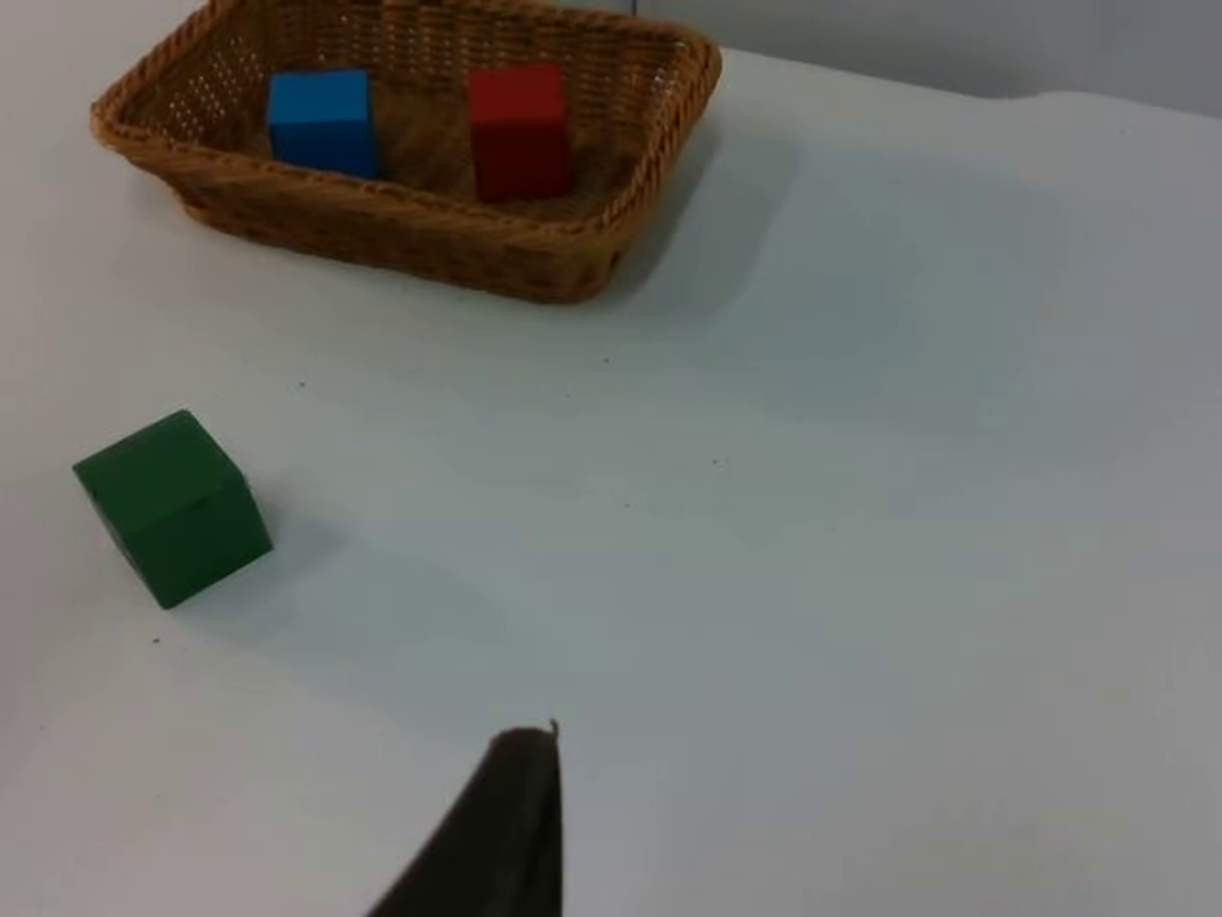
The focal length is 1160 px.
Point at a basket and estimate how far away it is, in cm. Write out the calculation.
Position in the image: (411, 237)
Edges: (131, 68), (669, 176)
Apparent size = √((669 - 131)² + (176 - 68)²) = 549 px
Physical size ≈ 29.4 cm
Depth = focal length · physical size / apparent size = 1160 · 29.4 / 549 = 62.1 cm
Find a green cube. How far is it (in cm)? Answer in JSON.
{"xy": [174, 505], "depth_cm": 44.5}
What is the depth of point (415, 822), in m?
0.41
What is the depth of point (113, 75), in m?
0.74
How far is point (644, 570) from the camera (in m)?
0.48
